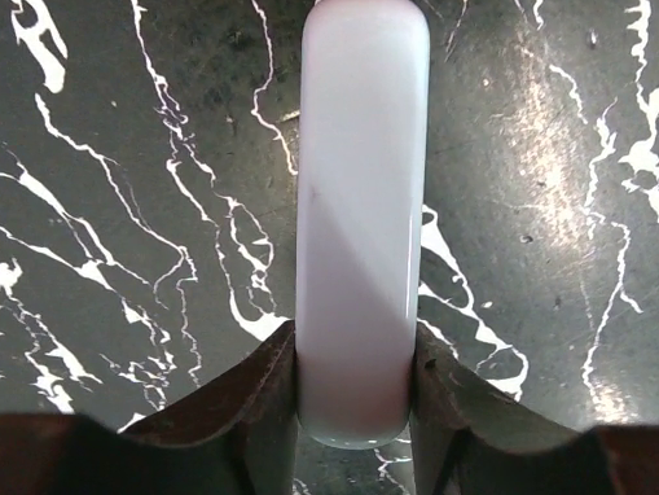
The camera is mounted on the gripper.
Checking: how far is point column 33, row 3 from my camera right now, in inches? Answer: That's 6 in.
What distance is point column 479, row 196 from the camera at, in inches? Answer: Looks like 6 in.
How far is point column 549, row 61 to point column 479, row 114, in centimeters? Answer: roughly 2 cm
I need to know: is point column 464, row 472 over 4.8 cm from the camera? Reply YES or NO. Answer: YES
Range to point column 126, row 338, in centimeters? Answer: 19 cm or so.
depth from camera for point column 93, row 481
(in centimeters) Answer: 4 cm.
